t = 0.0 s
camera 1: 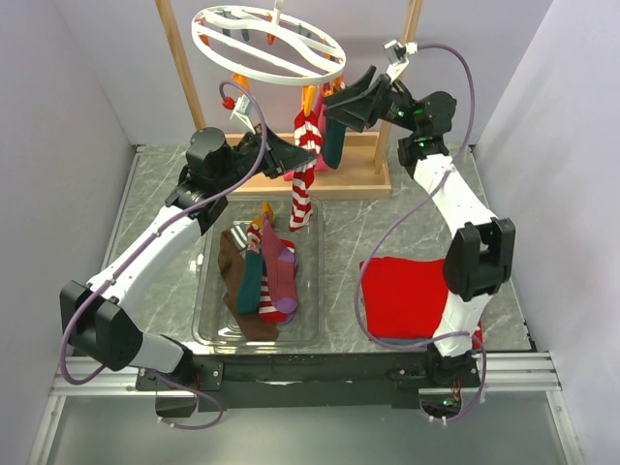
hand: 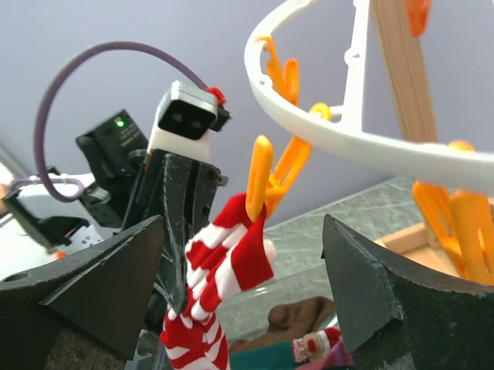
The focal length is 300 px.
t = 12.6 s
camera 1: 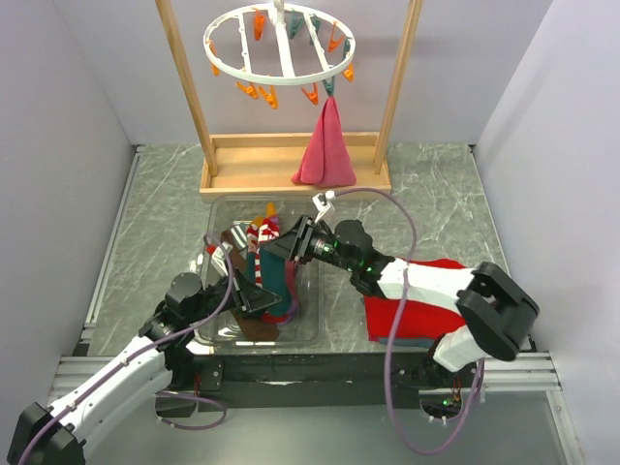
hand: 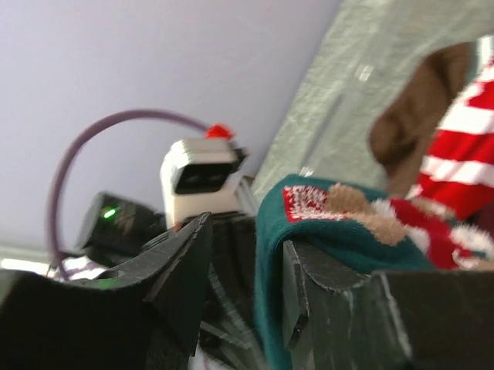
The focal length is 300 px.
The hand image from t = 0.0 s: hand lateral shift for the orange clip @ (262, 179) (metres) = right 0.01
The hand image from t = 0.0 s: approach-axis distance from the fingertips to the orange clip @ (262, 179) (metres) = 0.03
